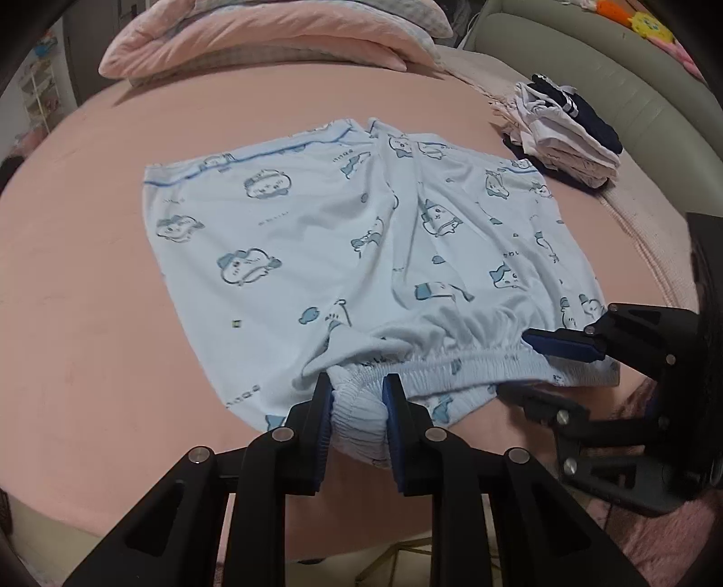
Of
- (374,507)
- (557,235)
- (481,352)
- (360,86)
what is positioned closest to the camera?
(374,507)

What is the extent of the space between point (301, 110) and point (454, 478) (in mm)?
445

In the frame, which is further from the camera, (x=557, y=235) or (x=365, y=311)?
(x=557, y=235)

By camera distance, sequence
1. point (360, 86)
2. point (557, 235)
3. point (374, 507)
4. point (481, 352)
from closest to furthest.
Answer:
point (374, 507) < point (481, 352) < point (557, 235) < point (360, 86)

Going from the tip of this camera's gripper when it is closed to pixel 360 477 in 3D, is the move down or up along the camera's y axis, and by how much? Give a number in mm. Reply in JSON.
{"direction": "down", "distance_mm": 62}

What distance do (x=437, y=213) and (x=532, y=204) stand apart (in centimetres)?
15.0

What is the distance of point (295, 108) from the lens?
13.14 inches

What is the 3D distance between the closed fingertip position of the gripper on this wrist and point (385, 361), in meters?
0.024

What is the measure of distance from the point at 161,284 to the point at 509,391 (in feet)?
0.863

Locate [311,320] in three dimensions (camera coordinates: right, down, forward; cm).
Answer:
(-2.8, 0.7, 16.7)

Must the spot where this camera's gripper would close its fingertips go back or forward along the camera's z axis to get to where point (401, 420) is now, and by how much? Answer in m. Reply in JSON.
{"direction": "back", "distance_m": 0.039}

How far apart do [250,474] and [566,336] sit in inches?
7.44

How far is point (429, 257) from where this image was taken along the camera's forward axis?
202mm

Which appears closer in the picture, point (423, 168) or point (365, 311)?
point (365, 311)

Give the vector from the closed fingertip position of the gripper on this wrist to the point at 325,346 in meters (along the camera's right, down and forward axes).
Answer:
(-0.017, -0.014, 0.021)

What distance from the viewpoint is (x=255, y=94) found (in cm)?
36.2

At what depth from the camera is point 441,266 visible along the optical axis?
0.200 m

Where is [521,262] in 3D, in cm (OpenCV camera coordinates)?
(14.1, -3.9, 20.9)

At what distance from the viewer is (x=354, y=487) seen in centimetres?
13.6

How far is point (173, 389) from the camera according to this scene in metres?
0.145

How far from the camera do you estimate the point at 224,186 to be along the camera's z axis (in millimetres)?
226

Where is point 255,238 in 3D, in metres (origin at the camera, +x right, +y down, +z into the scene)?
(-0.077, -0.053, 0.196)

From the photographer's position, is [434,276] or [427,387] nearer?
[427,387]

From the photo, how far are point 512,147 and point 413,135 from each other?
0.691 ft

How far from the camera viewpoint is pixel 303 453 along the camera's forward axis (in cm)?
7.6

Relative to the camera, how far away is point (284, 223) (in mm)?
201

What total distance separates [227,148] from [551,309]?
374 millimetres
